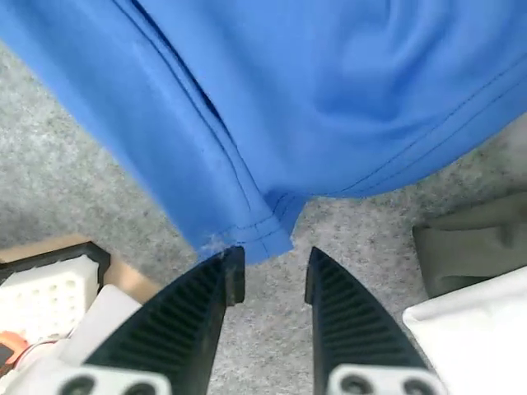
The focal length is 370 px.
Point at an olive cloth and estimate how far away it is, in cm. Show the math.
Location: (469, 248)
Endpoints: (464, 206), (488, 278)
Size in pixels = √((488 − 464)² + (278 − 206)²) = 76 px
Real size ≈ 3.3 cm
Distance = focal length × real size / size in pixels = 370 × 3.3 / 76 = 16.1 cm
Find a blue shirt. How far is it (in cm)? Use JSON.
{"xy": [288, 99], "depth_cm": 15.7}
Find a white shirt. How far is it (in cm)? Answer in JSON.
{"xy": [486, 330], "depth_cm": 15.5}
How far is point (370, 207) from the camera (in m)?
0.185
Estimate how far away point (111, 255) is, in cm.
20.6
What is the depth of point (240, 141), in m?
0.163
